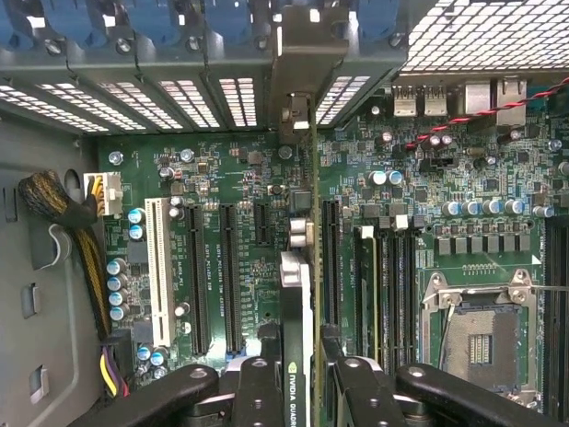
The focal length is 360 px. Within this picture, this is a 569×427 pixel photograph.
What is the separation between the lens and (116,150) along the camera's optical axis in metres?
0.215

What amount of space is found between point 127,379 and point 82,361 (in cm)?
2.7

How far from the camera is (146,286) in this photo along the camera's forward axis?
8.59 inches

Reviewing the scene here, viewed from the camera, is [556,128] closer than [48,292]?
No

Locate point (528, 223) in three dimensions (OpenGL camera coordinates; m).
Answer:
(0.156, -0.006, -0.229)

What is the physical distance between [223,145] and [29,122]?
0.315ft

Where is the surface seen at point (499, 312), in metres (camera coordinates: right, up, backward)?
(0.139, -0.064, -0.230)

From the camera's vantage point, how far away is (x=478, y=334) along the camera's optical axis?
0.753ft

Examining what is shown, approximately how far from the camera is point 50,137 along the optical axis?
6.99 inches

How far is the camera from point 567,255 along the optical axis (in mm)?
229

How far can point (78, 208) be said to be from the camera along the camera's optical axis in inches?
6.19

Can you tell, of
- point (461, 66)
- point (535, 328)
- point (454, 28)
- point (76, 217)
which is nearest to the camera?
point (454, 28)

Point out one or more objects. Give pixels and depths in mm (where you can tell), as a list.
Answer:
- vented slot covers (189,100): 149 mm
- motherboard (257,180): 220 mm
- CPU socket (478,335): 230 mm
- gpu (297,291)

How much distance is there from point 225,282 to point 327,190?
3.28 inches

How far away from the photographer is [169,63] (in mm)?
109

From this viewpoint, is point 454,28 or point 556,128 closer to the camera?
point 454,28

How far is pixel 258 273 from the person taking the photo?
22.2 centimetres

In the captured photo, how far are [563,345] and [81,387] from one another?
29.7cm
